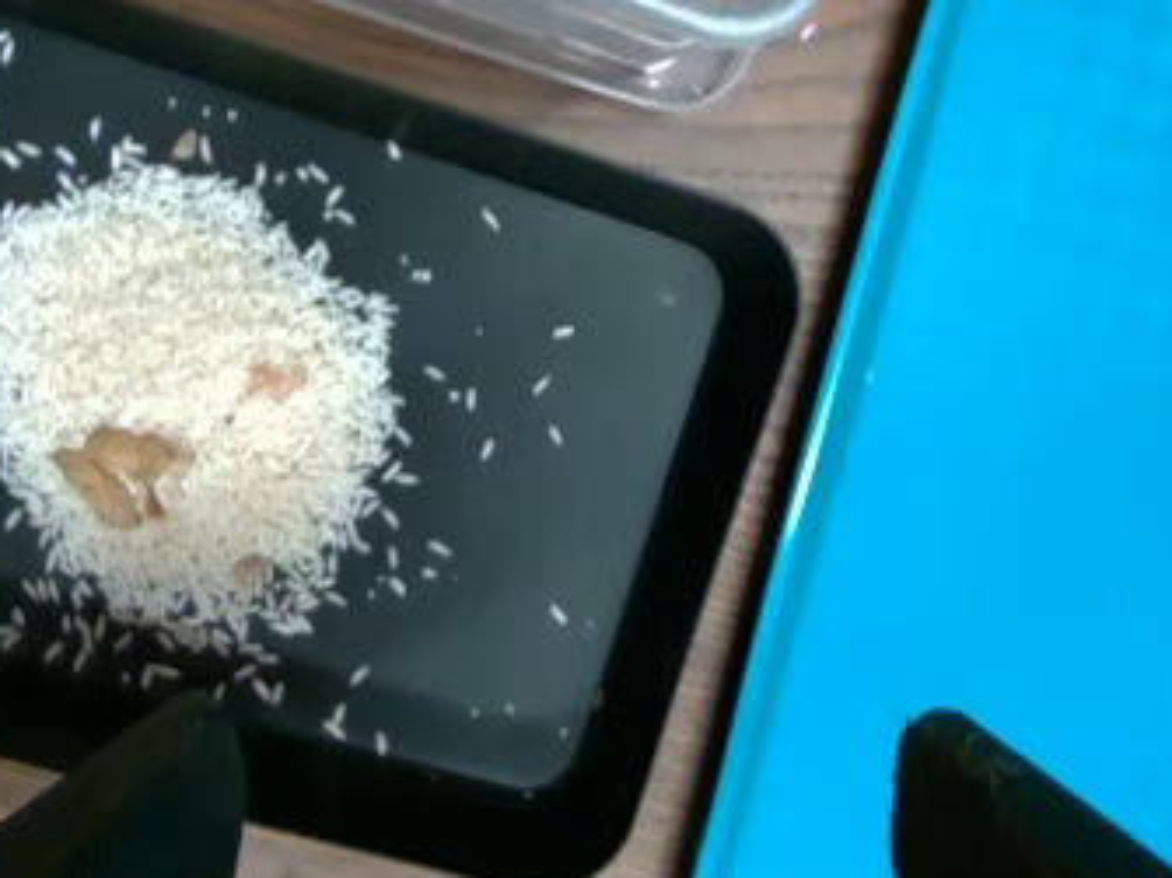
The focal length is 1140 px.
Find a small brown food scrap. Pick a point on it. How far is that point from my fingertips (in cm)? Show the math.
Where the fingertips would meet: at (562, 755), depth ≈ 9.5 cm
Small brown food scrap: at (117, 466), depth ≈ 30.7 cm
Forward = object depth − fingertip depth = 30.7 − 9.5 = 21.2 cm
Right of the fingertips ≈ -12.3 cm
Down from the fingertips ≈ -0.3 cm
Distance = √(forward² + right² + down²) = √(21.2² + (-12.3)² + (-0.3)²) = 24.5 cm
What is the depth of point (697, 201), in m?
0.300
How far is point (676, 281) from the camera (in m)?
0.323
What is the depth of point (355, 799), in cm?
31.5
